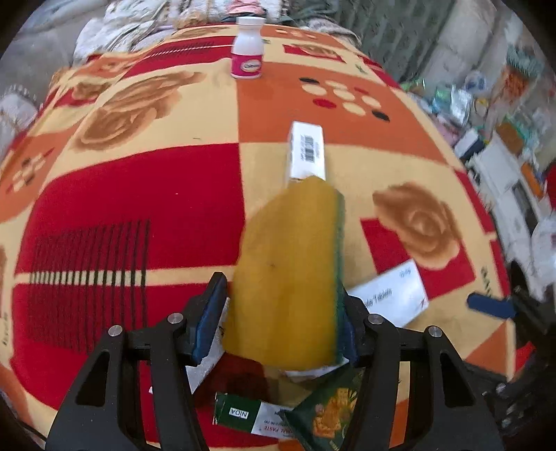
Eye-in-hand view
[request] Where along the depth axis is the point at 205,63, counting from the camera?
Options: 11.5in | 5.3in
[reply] 11.5in
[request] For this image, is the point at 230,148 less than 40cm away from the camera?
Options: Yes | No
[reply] Yes
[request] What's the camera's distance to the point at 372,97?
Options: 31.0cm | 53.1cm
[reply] 31.0cm
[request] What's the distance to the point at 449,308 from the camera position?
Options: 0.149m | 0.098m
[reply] 0.149m
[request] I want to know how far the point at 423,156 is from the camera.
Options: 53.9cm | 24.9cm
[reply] 24.9cm
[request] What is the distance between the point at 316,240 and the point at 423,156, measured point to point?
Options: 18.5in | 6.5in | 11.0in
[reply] 11.0in
